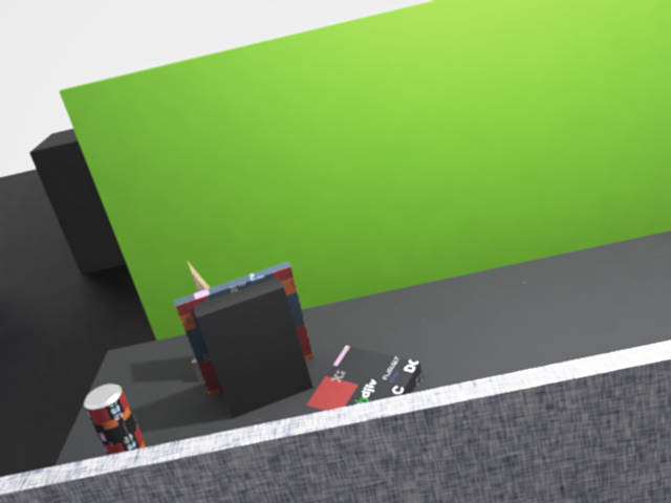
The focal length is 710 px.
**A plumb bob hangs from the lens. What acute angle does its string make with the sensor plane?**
25 deg

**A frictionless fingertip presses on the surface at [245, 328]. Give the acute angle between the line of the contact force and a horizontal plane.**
0 deg

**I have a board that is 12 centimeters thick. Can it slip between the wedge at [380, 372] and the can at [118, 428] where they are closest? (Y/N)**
Y

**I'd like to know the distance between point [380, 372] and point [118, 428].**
38 centimeters

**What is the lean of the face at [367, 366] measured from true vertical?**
75 deg

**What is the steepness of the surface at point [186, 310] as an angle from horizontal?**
78 deg

